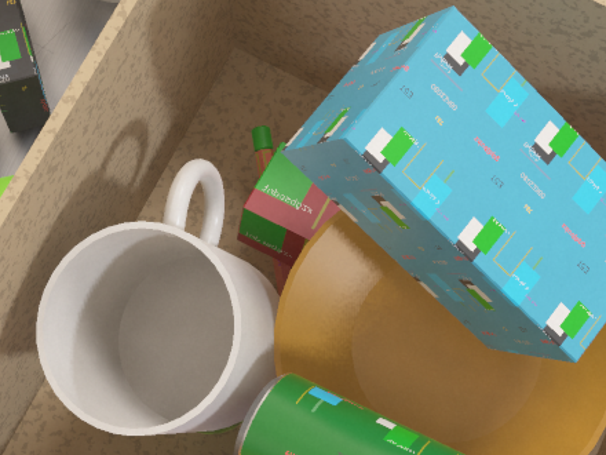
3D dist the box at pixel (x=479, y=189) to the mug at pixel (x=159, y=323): 21.9 centimetres
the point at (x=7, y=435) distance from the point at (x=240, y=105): 23.0 centimetres
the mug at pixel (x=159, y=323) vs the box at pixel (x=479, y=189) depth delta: 15.6 centimetres
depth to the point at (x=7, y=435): 67.6 centimetres
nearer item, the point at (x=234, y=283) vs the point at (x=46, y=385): the point at (x=234, y=283)
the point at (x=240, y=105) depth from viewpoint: 75.3 centimetres
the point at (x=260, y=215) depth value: 64.7 centimetres
